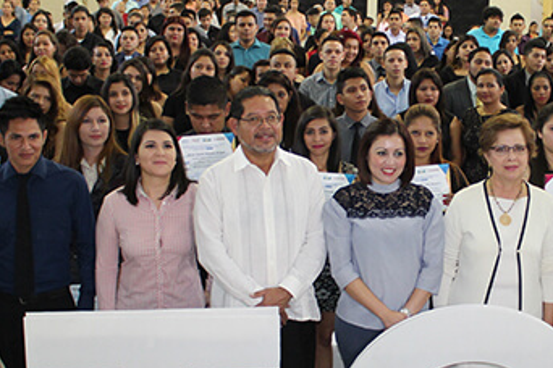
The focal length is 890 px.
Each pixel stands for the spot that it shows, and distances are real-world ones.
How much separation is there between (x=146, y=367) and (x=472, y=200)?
146 centimetres

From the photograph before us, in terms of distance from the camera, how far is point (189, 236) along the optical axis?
3.97 meters

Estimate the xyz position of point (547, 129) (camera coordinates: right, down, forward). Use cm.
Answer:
(140, -28, 451)

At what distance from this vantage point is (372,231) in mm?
3654

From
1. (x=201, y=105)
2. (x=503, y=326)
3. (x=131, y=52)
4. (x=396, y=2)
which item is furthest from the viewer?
(x=396, y=2)

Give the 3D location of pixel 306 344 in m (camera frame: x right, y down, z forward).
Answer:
(0.13, 0.70, 3.93)

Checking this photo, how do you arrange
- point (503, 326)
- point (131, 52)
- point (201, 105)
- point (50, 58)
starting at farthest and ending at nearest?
1. point (131, 52)
2. point (50, 58)
3. point (201, 105)
4. point (503, 326)

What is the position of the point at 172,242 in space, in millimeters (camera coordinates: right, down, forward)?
(-439, 253, 3942)

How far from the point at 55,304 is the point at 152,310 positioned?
59cm

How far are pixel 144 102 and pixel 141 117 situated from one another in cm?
47

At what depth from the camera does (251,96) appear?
3.85 meters

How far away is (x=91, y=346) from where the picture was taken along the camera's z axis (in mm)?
3507

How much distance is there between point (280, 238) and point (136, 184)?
66cm

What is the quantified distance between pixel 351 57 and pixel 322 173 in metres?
3.50

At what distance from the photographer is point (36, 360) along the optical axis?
351 cm

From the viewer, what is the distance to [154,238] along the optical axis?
3.93m

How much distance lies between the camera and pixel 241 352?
349 centimetres

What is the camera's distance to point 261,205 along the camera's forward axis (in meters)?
3.81

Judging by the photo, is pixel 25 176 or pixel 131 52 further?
pixel 131 52

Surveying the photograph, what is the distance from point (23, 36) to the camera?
9.38m

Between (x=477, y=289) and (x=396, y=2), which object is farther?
(x=396, y=2)

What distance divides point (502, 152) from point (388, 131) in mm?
475

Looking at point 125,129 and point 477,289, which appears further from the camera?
point 125,129
